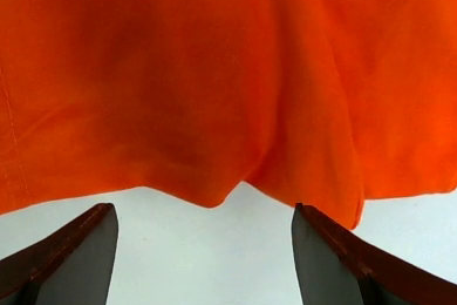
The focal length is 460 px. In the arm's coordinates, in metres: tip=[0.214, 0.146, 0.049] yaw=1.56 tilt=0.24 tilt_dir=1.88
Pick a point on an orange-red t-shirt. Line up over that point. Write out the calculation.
Orange-red t-shirt: at (327, 39)
Spot straight below the gripper: (179, 130)
Offset right in the image ≈ 0.053 m
Offset up in the image ≈ 0.035 m
Image right, in the arm's axes = (cos(yaw), sin(yaw)) = (cos(1.56), sin(1.56)) = (0.011, 1.000)
Image up, in the arm's axes = (-sin(yaw), cos(yaw)) = (-1.000, 0.011)
Move = offset right * image right + offset up * image up = 0.053 * (0.011, 1.000) + 0.035 * (-1.000, 0.011) = (-0.034, 0.053) m
Goal = tip + move = (0.214, 0.146) + (-0.034, 0.053) = (0.180, 0.199) m
Distance to move = sqrt((-0.034)^2 + 0.053^2) = 0.063 m
Lined up before moving (within 0.02 m)? 0.063 >= 0.02, so no
